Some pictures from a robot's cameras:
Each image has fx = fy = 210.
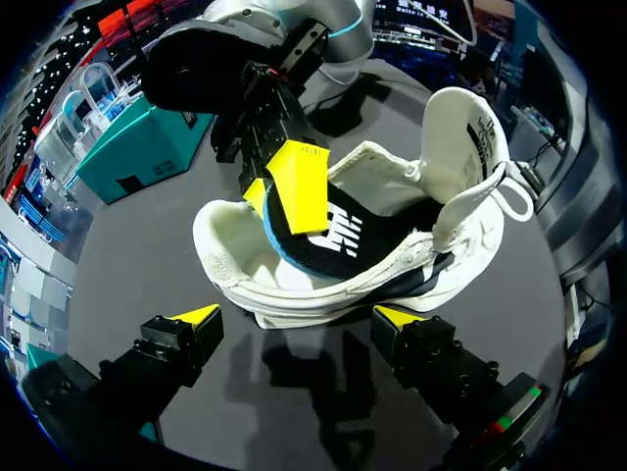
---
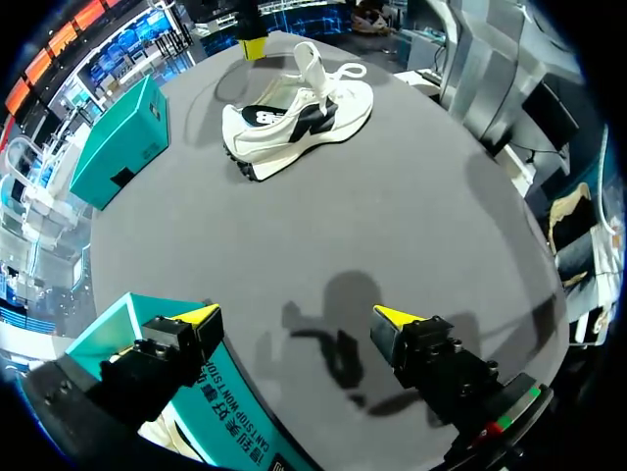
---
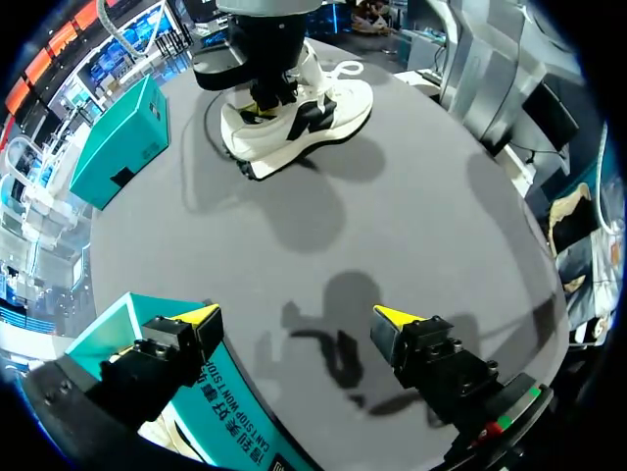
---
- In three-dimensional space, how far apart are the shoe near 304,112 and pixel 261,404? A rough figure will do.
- 414 mm
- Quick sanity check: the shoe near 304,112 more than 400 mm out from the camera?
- nope
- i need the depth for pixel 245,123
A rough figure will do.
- 251 mm
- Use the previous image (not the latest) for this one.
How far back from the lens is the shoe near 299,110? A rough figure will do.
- 247 mm
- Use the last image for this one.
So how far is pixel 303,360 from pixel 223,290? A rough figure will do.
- 145 mm
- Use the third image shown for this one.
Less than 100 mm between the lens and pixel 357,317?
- nope
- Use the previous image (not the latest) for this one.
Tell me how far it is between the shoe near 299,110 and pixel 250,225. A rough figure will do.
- 180 mm
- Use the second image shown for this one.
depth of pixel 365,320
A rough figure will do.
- 238 mm
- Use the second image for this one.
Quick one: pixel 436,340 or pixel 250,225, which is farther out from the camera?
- pixel 250,225
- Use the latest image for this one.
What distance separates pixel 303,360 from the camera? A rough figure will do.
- 228 mm
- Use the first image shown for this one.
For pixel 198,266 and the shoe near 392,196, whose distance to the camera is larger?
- pixel 198,266
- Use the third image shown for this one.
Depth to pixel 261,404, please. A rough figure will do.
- 209 mm
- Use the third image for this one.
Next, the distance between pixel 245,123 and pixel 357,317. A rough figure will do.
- 297 mm
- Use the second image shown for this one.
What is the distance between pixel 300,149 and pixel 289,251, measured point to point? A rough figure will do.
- 166 mm
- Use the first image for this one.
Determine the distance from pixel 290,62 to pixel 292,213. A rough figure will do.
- 95 mm
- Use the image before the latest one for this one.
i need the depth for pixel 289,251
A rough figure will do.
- 278 mm
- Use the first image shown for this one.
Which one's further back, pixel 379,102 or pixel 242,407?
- pixel 379,102
